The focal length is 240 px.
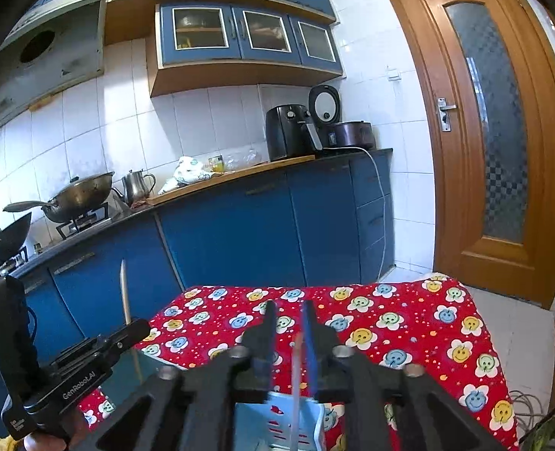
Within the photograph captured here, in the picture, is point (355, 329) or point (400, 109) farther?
point (400, 109)

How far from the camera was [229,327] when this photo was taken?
0.345 meters

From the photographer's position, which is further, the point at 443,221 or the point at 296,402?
the point at 443,221

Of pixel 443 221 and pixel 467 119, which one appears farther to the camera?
pixel 443 221

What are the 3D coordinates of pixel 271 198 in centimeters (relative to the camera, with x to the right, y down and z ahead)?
(-2.1, -9.3, 81.0)

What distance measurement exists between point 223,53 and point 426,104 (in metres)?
1.007

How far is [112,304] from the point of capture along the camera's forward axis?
0.525 metres

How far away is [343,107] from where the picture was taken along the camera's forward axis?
135.8cm

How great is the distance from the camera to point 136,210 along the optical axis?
0.561 m

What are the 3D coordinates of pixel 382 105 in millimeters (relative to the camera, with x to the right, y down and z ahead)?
(599, -720, 1146)

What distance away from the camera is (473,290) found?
3.058 feet

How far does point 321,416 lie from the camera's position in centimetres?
9.7

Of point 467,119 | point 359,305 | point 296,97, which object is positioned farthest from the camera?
point 296,97

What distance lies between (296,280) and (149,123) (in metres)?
1.017

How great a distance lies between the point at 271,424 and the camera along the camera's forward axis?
13.6 centimetres

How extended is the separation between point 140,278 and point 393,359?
2.106 ft

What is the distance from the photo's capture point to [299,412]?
4.45 inches

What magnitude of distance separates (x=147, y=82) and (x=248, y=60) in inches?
20.60

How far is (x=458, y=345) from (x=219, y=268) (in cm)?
66.9

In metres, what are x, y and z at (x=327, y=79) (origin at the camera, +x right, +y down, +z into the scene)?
(0.315, -0.976, 1.313)

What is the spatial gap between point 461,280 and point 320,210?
0.949 metres

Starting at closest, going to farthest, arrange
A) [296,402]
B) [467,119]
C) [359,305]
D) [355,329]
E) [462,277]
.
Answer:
[296,402]
[355,329]
[359,305]
[467,119]
[462,277]

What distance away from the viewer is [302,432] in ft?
0.410
